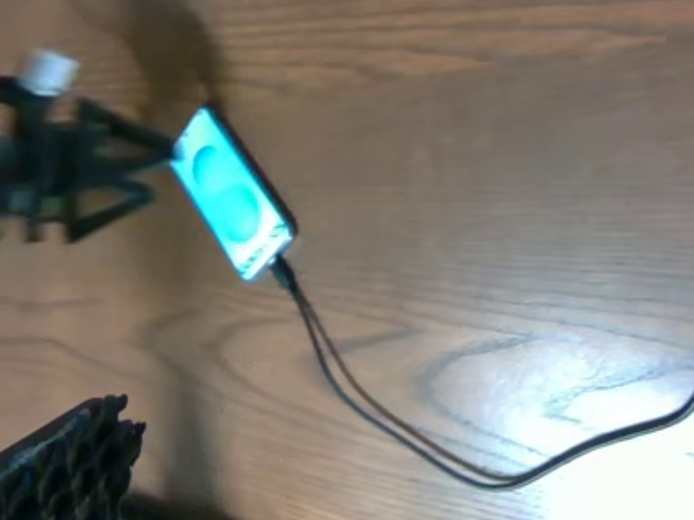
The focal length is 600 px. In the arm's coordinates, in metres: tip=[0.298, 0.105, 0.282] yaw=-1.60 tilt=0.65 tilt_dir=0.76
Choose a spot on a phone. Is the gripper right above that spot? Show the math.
Phone: at (240, 205)
Spot straight below the gripper: (634, 276)
Gap right in the image ≈ -0.307 m
Gap up in the image ≈ 0.045 m
Image right, in the arm's axes = (cos(yaw), sin(yaw)) = (cos(-1.60), sin(-1.60)) = (-0.029, -1.000)
Image up, in the arm's axes = (-sin(yaw), cos(yaw)) = (1.000, -0.029)
Move = gap right × image right + gap up × image up = -0.307 × (-0.029, -1.000) + 0.045 × (1.000, -0.029) = (0.054, 0.306) m
Goal = tip + move = (0.298, 0.105) + (0.054, 0.306) = (0.352, 0.411) m
Length of the move = √(0.054² + 0.306²) = 0.311 m
Lined up (within 0.02 m)? 0.311 ≥ 0.02, so no
